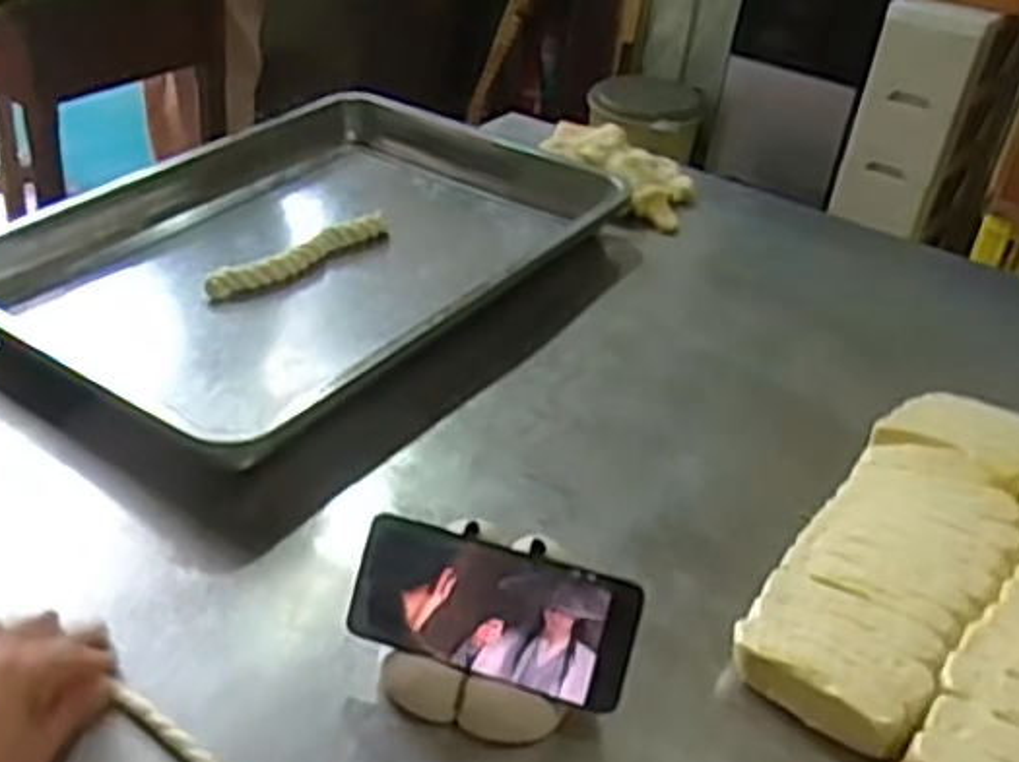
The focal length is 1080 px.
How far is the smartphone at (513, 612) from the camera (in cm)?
63.0
